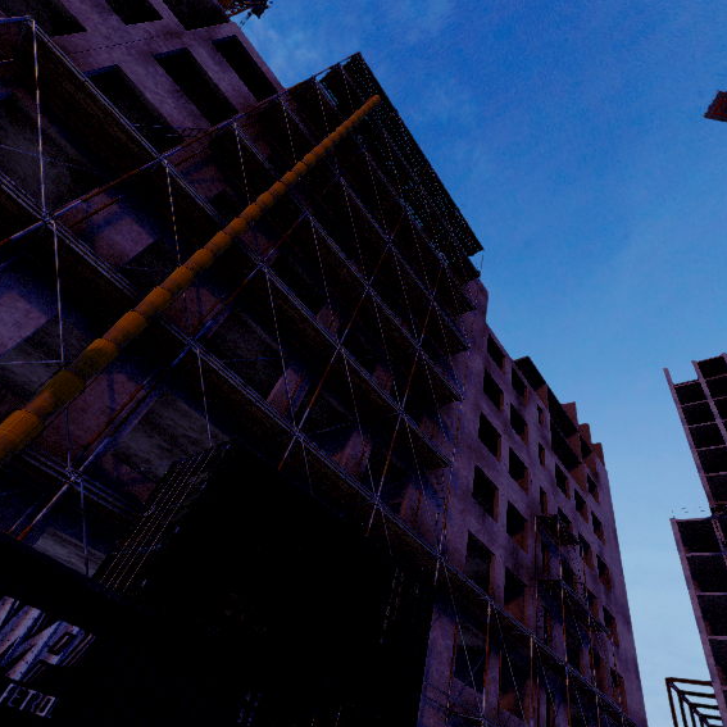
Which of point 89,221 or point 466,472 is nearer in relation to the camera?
point 89,221

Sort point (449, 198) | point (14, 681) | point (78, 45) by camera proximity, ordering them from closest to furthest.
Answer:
1. point (14, 681)
2. point (78, 45)
3. point (449, 198)

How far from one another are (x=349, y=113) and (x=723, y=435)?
6327cm

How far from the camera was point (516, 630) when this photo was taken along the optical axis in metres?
19.7

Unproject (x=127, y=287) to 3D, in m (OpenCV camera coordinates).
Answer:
(-5.67, -1.85, 10.12)

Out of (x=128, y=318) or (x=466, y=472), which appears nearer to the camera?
(x=128, y=318)

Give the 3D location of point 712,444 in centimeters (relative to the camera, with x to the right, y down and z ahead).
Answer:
(5174, 1188, 5894)

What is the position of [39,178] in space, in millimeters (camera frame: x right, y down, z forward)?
(-10586, -6079, 13716)

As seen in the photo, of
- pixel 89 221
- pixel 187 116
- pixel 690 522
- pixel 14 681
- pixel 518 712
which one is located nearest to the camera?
pixel 14 681

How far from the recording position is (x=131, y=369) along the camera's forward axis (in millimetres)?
11351

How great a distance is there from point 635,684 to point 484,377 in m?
27.3

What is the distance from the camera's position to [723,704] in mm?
36566

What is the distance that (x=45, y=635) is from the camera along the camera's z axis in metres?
4.76

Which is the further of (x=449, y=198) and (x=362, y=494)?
(x=449, y=198)

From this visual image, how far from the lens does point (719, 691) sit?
37190mm

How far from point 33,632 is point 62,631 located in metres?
0.28

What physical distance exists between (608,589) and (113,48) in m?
47.5

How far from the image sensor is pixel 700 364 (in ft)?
209

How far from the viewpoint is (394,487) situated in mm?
20002

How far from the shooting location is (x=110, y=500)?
8628mm

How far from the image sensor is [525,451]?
30.1 metres

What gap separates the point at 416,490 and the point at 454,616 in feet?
18.3

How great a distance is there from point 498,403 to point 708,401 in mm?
47802
